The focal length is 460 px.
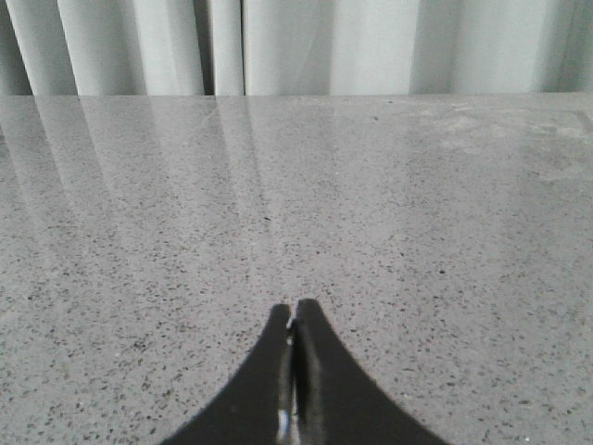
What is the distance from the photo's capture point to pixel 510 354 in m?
0.208

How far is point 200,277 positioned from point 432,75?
0.483 m

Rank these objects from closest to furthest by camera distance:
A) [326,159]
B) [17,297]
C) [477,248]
[17,297] < [477,248] < [326,159]

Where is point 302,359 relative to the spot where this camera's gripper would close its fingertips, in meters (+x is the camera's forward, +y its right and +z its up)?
(-0.027, -0.001, 0.003)

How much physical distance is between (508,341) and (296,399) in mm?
156

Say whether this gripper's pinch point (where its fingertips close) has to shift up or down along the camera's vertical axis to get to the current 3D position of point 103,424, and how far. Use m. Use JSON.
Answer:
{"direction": "down", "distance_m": 0.053}

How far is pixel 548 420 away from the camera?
17.8cm

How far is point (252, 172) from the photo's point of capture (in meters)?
0.405

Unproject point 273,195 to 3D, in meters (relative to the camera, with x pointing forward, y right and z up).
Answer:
(0.364, -0.016, 0.013)

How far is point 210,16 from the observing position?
620 millimetres

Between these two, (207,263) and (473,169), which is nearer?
(207,263)

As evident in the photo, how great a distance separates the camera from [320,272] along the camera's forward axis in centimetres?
26.9

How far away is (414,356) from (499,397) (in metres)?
0.037

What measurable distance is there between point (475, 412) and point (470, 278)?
3.60 inches

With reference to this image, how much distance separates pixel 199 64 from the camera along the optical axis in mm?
655

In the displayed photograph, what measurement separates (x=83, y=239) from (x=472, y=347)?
250 millimetres

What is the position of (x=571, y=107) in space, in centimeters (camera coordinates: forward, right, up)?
(54.3, 32.8, 12.3)

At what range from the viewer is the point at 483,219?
31.7 cm

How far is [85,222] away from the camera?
335 mm

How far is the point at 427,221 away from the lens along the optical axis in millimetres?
318

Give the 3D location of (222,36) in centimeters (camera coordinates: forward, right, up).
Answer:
(61.7, -9.5, 23.5)

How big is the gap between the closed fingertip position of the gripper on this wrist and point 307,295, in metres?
0.136

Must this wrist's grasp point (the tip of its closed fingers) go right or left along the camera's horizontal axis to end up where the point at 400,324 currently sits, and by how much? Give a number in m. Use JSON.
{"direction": "right", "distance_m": 0.051}

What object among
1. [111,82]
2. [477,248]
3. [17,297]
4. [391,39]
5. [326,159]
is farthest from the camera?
[111,82]

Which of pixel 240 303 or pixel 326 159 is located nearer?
pixel 240 303

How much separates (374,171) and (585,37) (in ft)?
1.347

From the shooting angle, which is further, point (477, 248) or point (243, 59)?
point (243, 59)
